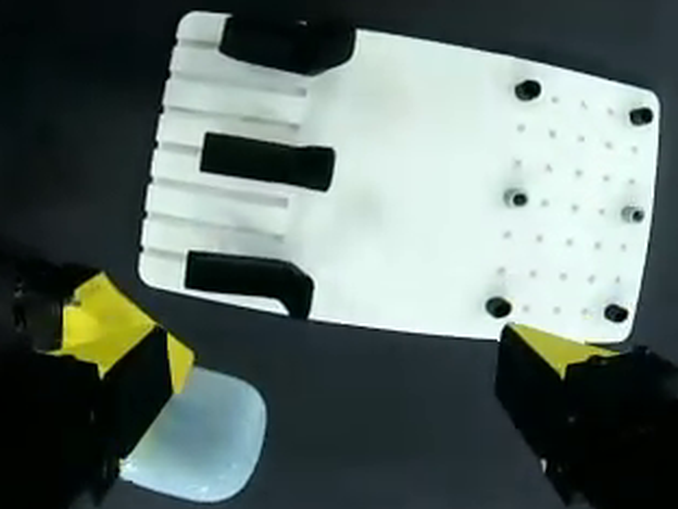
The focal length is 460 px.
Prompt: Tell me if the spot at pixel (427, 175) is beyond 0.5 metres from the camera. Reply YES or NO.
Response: NO

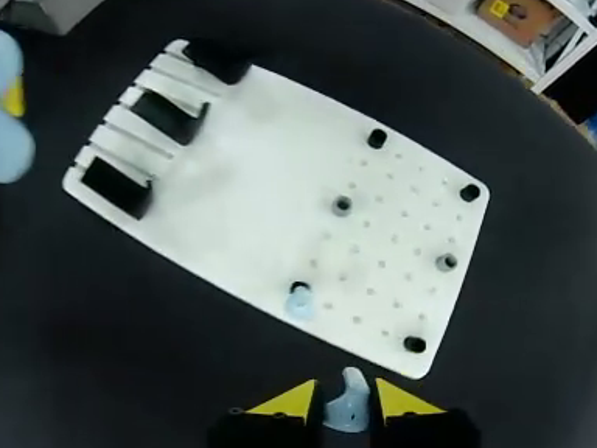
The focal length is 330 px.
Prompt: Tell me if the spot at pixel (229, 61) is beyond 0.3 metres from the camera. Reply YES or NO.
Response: NO

